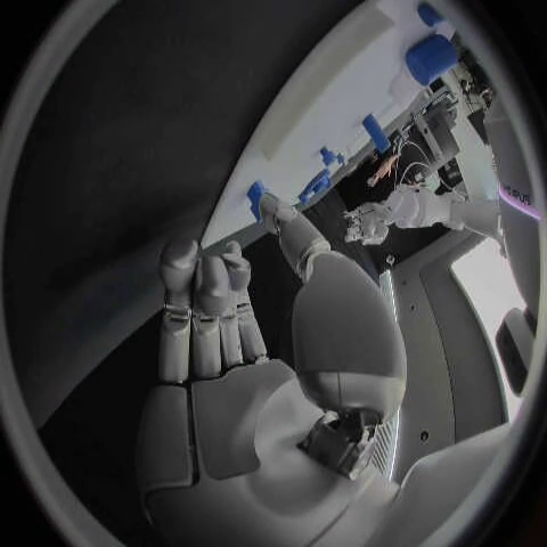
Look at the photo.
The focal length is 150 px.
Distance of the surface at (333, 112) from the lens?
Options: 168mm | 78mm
78mm
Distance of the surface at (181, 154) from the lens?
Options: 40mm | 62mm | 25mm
62mm
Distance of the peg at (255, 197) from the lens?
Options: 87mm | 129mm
129mm
